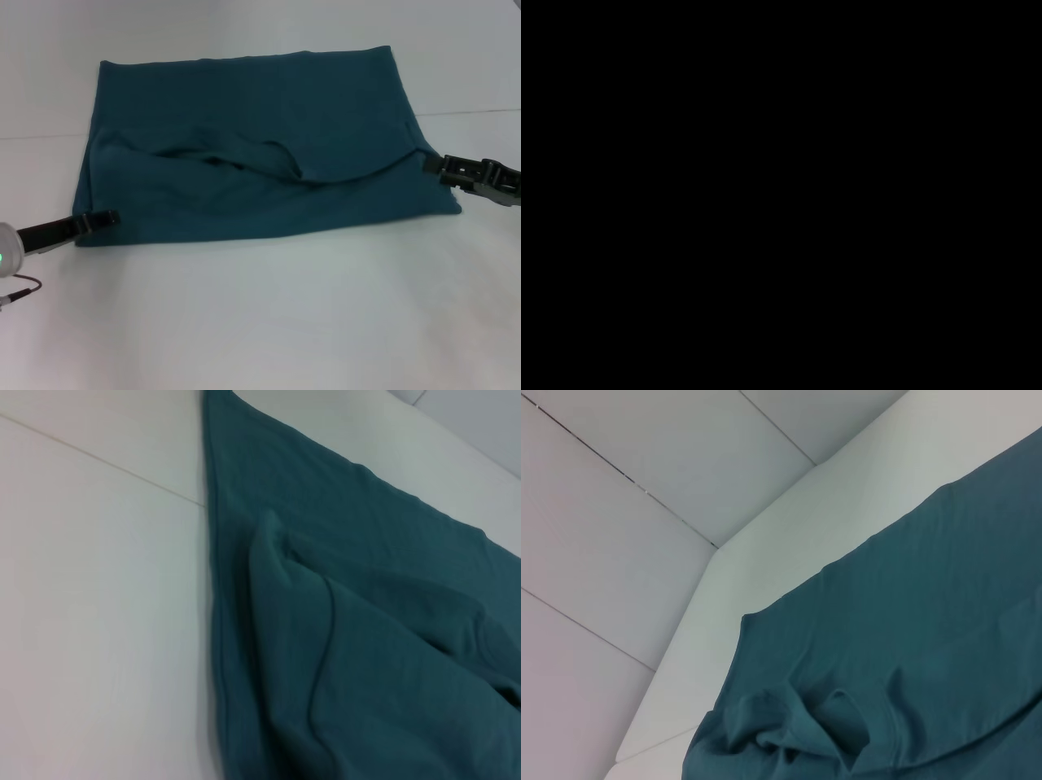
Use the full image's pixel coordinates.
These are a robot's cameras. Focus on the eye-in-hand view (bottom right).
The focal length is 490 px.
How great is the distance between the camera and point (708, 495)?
1.209 m

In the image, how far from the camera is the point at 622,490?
3.934 feet

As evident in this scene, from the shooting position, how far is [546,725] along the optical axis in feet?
2.988

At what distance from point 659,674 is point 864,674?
0.659m

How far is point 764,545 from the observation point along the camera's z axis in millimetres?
1020

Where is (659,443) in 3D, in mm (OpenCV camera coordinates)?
(-286, -327, 1125)

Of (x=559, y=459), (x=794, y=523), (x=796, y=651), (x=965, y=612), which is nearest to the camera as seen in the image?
(x=965, y=612)

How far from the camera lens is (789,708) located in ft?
1.764

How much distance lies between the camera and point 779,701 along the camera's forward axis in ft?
1.857

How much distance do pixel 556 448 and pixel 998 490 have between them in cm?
98.6

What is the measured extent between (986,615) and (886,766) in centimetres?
14.3

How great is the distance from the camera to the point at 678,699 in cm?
84.9

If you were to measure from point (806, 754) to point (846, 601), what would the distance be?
19.5 cm

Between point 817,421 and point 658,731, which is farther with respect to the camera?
point 817,421

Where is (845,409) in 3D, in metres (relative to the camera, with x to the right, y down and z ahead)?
(0.118, -0.354, 0.987)

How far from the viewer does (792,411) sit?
1012 millimetres

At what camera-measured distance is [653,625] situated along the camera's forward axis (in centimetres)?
113.1

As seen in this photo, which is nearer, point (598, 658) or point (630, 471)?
point (598, 658)

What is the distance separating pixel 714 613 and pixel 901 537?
20.05 inches

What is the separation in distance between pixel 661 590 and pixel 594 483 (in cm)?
29.1

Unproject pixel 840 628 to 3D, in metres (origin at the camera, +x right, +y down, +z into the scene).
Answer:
(0.062, 0.047, 0.561)

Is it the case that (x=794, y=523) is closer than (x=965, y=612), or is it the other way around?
(x=965, y=612)

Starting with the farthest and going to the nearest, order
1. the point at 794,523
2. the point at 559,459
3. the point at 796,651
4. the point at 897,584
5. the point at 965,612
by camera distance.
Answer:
the point at 559,459 > the point at 794,523 > the point at 796,651 > the point at 897,584 > the point at 965,612
